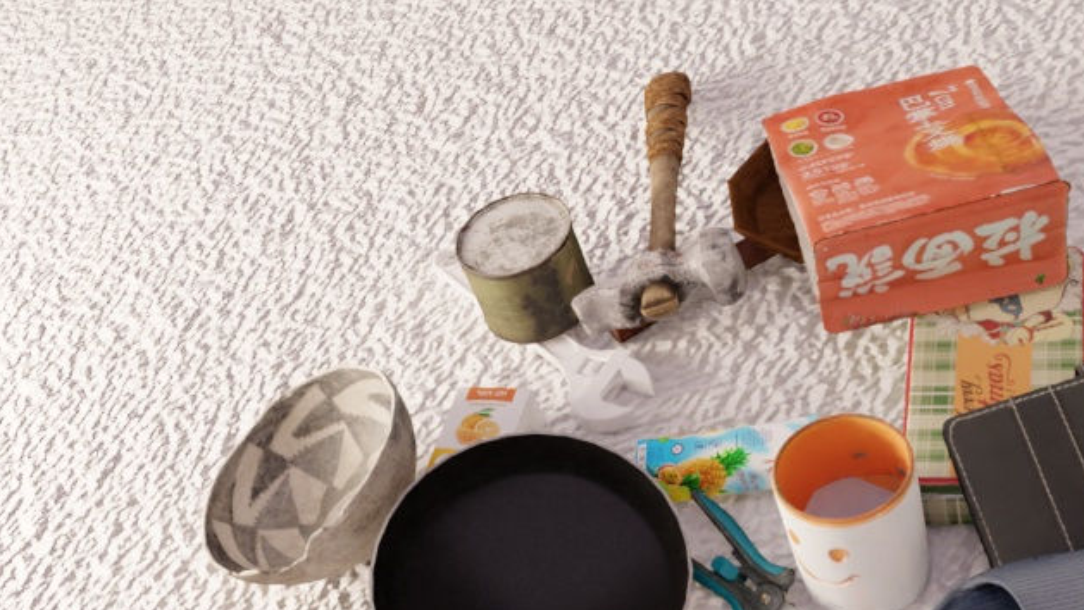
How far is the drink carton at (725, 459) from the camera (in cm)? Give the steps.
Edge pixels: (636, 444), (814, 420)
Real size ≈ 11.9 cm
Apparent size = √((814 − 636)² + (444 − 420)²) = 180 px
Focal length ≈ 1580 px
Depth = focal length × real size ÷ apparent size = 1580 × 11.9 ÷ 180 = 104.5 cm
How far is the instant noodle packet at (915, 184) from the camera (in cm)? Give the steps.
Edge pixels: (800, 246), (1069, 186)
Real size ≈ 18.9 cm
Apparent size = √((1069 − 800)² + (246 − 186)²) = 276 px
Depth = focal length × real size ÷ apparent size = 1580 × 18.9 ÷ 276 = 108.2 cm
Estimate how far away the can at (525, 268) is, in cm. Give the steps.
Edge pixels: (499, 199), (551, 339)
Real size ≈ 11.2 cm
Apparent size = √((551 − 499)² + (339 − 199)²) = 149 px
Depth = focal length × real size ÷ apparent size = 1580 × 11.2 ÷ 149 = 118.8 cm
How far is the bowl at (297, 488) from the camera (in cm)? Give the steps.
Edge pixels: (312, 378), (312, 582)
Real size ≈ 14.4 cm
Apparent size = 582 − 378 = 204 px
Depth = focal length × real size ÷ apparent size = 1580 × 14.4 ÷ 204 = 111.5 cm
